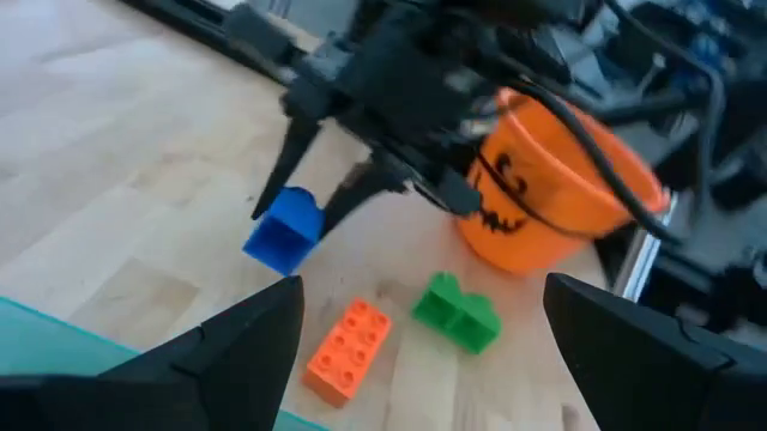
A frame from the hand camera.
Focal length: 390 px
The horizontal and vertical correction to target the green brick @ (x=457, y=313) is 42 mm right and 109 mm down.
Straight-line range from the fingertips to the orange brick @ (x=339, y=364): 145 mm.
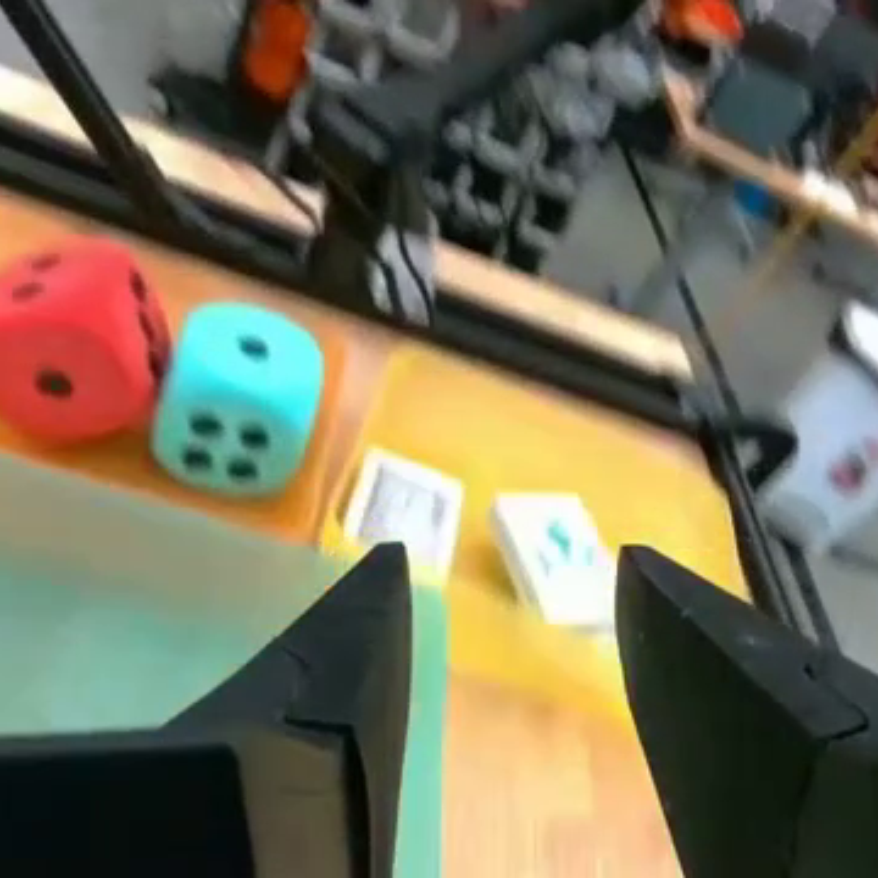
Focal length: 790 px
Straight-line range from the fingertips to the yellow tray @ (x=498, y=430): 449 mm.
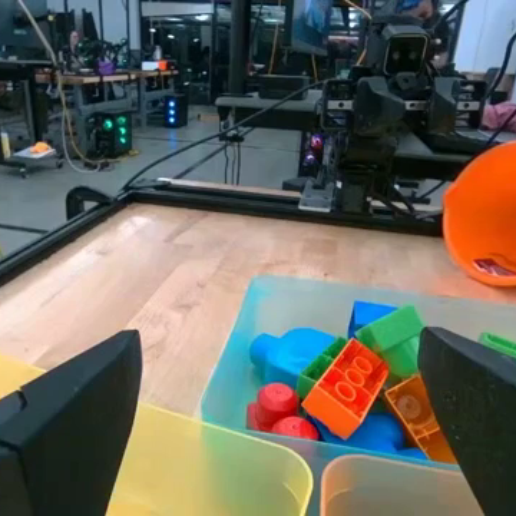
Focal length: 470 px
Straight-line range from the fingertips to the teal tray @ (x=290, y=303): 284 mm.
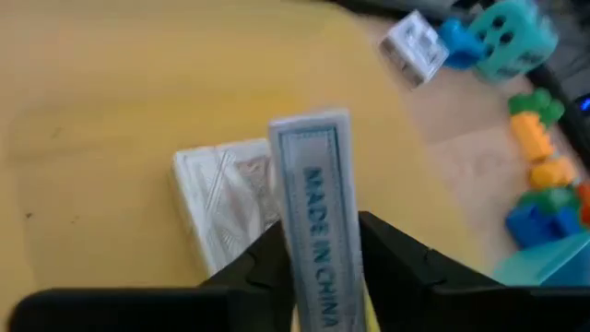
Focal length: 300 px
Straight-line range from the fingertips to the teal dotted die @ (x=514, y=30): 424 mm.
